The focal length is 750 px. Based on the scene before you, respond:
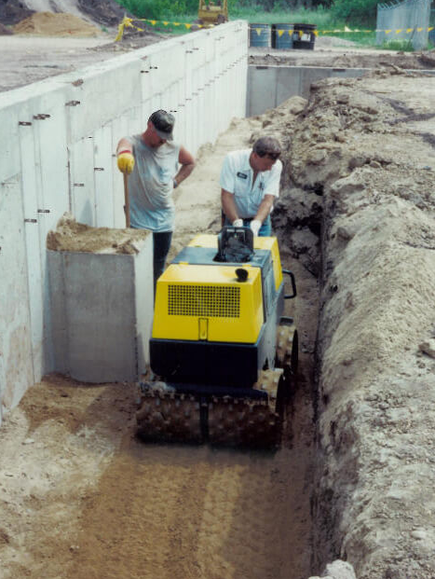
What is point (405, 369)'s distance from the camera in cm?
500

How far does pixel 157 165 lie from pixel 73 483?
3.27 meters

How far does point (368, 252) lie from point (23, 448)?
348 cm

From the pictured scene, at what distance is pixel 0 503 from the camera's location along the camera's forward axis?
5.48 metres

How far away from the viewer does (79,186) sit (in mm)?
7743

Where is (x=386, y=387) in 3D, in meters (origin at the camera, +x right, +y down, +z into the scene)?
(1.08, 0.63, 4.83)

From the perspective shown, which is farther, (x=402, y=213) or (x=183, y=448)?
(x=402, y=213)

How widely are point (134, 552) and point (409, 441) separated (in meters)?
2.06

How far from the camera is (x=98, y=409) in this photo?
679 cm

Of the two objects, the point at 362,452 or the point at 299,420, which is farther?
the point at 299,420

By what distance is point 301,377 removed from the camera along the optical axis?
755 cm

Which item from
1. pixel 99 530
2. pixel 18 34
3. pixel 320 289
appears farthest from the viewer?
pixel 18 34

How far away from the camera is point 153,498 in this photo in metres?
5.65

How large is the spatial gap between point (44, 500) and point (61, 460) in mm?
518

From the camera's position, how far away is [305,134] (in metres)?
12.5

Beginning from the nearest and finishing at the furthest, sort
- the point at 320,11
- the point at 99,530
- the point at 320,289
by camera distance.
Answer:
the point at 99,530 → the point at 320,289 → the point at 320,11

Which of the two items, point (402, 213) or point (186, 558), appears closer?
point (186, 558)

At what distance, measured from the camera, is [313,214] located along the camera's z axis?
1036 cm

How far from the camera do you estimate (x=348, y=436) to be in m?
4.61

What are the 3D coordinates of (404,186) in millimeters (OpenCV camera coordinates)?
(2147, -1186, 8630)

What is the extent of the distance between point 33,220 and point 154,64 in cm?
578

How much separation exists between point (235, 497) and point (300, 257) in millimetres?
5279

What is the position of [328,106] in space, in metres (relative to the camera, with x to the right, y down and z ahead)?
(2.07, -3.41, 14.06)
